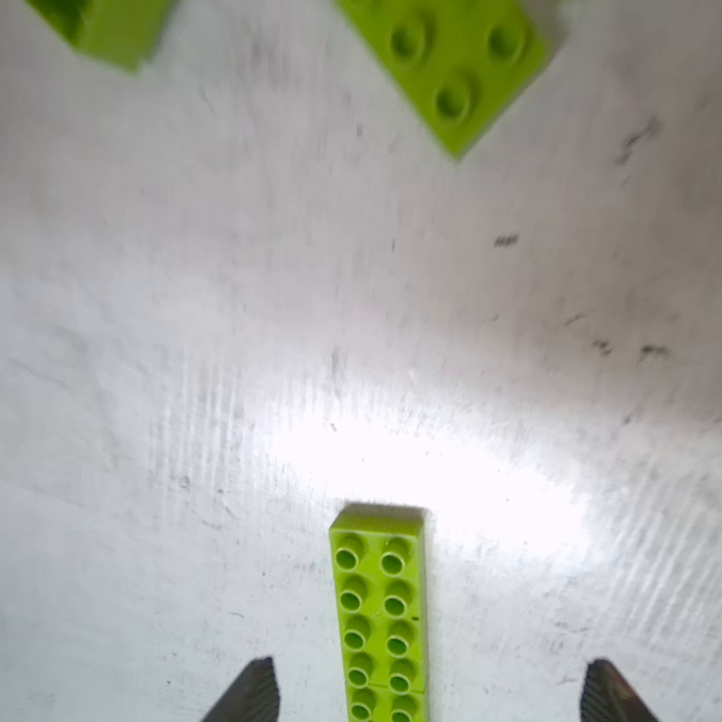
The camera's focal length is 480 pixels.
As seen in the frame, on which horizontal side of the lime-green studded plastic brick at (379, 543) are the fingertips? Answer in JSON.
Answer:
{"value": "right"}
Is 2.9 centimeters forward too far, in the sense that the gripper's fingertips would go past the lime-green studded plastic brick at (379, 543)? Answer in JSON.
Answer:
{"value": false}
